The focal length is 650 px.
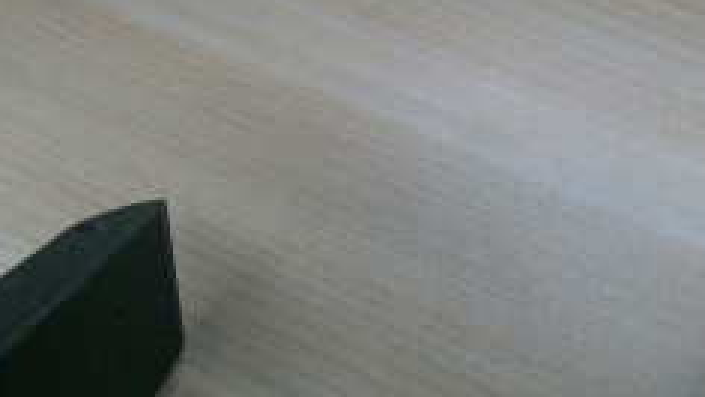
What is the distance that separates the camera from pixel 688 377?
7.0 cm

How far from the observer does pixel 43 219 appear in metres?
0.088

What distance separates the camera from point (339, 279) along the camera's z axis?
0.080 m

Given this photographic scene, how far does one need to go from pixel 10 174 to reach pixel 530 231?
68 mm

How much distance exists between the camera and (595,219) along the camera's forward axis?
0.261 ft

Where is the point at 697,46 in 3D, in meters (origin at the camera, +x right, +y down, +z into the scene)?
(0.051, -0.023, 0.090)

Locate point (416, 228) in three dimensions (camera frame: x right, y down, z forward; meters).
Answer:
(0.008, 0.004, 0.081)

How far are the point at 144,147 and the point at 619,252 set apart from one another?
0.064 meters

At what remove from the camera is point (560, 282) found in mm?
76

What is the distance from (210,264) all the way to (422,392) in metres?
0.030

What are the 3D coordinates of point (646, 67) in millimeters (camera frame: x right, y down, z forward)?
(43, -19, 89)

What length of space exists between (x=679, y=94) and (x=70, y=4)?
0.092m

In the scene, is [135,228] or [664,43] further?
[664,43]

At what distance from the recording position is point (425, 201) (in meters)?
0.083

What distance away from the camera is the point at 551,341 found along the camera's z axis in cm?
7.3

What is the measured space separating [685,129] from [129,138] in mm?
76

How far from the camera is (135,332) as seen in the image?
6.4 cm

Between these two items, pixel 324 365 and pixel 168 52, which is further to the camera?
pixel 168 52

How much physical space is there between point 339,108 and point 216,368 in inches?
1.47

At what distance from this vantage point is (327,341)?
7.6 cm

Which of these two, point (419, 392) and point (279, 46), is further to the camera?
point (279, 46)
